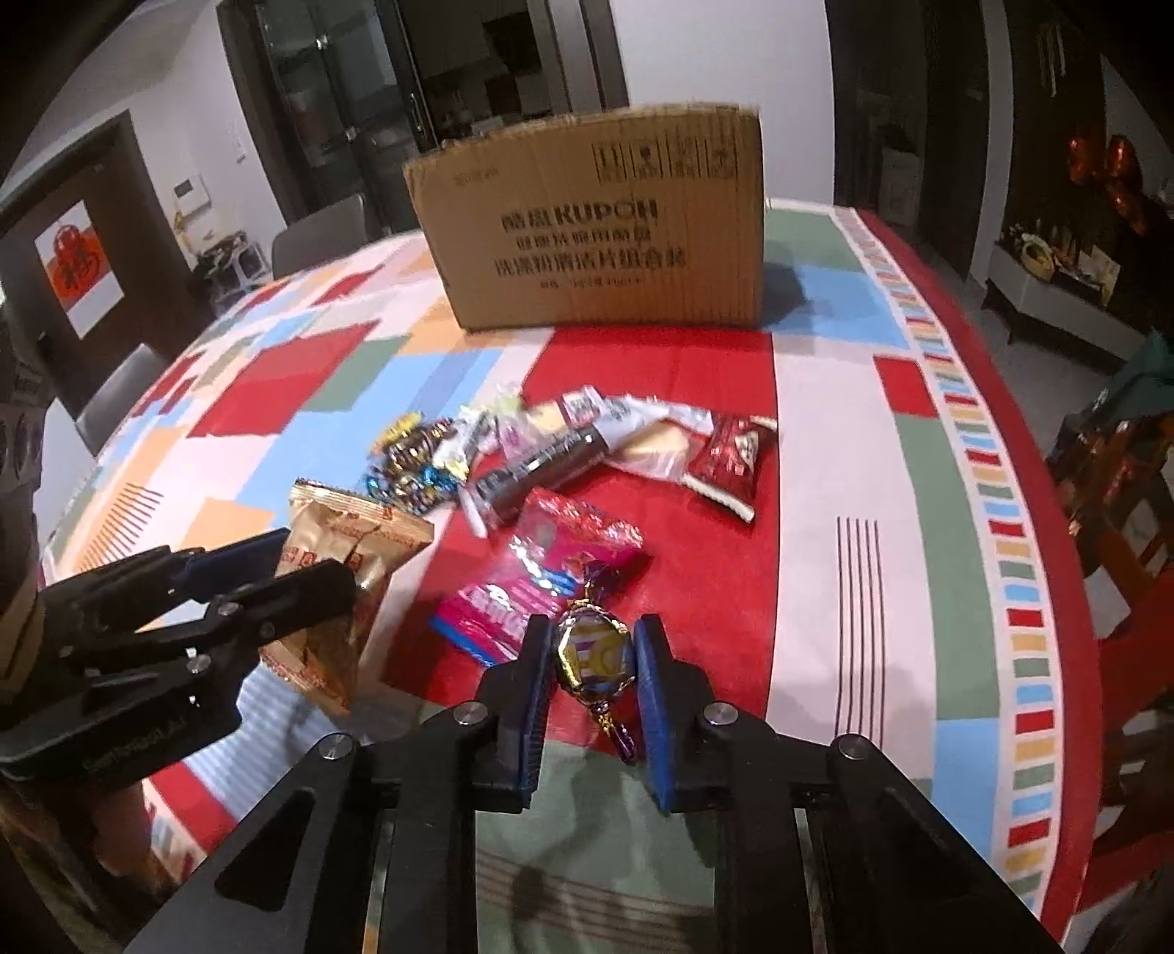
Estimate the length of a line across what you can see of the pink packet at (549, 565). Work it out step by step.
Physical size ≈ 7.7 cm
Edge pixels: (475, 657), (596, 508)
Size in the image = sqrt((596 - 475)^2 + (657 - 508)^2) = 192 px
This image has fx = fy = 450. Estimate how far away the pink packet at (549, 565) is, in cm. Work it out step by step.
Distance = focal length * physical size / size in the image = 450 * 7.7 / 192 = 18.0 cm
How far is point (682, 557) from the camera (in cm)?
18.7
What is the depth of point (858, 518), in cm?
18.2
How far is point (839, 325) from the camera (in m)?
0.28
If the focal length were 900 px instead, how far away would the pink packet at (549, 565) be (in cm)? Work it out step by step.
Distance = focal length * physical size / size in the image = 900 * 7.7 / 192 = 36.1 cm
